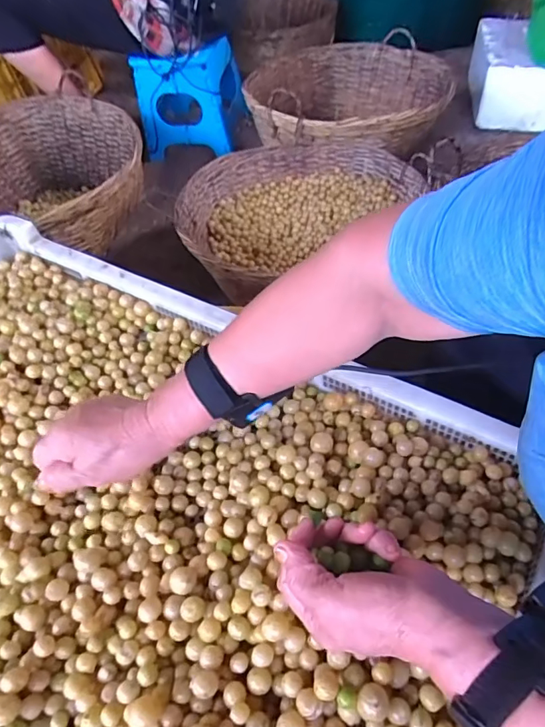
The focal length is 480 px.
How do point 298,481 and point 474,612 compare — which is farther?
point 298,481

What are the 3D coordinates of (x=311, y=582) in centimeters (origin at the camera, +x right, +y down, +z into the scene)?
(2.5, 13.6, 28.8)

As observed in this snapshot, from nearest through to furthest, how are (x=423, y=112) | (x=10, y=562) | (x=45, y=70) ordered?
(x=10, y=562) → (x=423, y=112) → (x=45, y=70)

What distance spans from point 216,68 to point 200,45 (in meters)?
0.058

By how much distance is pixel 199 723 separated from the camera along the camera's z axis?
32.3 cm

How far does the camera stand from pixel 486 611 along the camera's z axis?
25.6 cm

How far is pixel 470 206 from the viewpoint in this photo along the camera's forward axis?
0.858 ft

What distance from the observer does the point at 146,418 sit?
15.77 inches

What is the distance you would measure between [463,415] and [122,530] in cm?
33.4

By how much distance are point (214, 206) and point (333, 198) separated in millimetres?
267

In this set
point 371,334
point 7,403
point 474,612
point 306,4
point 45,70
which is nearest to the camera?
point 474,612

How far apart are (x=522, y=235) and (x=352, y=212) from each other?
34.45 inches

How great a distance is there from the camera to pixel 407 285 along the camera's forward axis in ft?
1.020

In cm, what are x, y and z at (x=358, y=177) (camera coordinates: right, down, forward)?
(20.5, -42.6, 111.0)

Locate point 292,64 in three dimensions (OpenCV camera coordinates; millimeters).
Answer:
(63, -792, 1322)

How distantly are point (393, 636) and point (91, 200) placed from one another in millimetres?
1015

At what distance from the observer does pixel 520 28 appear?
1362 mm

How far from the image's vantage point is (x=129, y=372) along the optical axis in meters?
0.569

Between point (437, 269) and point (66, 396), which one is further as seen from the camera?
point (66, 396)

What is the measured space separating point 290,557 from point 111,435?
0.578ft

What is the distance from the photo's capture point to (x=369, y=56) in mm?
1310

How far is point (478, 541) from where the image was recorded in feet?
1.228
